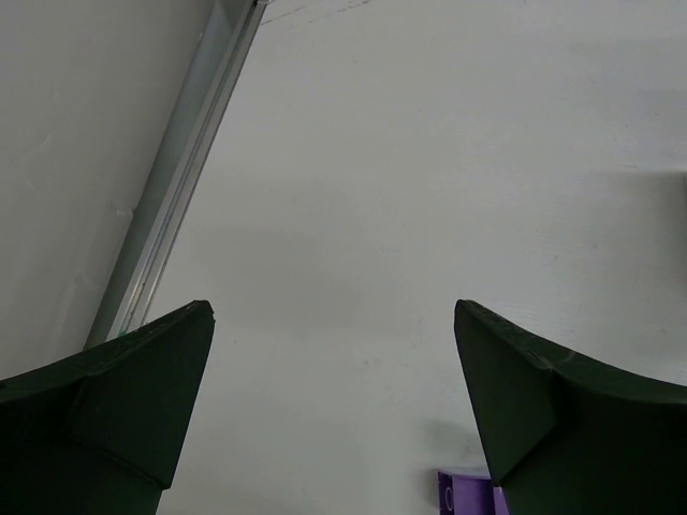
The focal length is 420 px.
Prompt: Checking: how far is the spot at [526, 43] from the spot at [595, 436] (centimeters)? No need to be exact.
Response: about 47 centimeters

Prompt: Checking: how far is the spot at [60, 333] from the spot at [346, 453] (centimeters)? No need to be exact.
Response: about 29 centimeters

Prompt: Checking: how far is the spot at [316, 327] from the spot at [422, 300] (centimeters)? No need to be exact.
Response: about 9 centimeters

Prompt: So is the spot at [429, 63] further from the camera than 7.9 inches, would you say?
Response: yes

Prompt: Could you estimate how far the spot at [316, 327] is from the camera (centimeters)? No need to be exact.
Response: about 35 centimeters

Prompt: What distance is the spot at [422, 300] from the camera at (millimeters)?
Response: about 347 millimeters

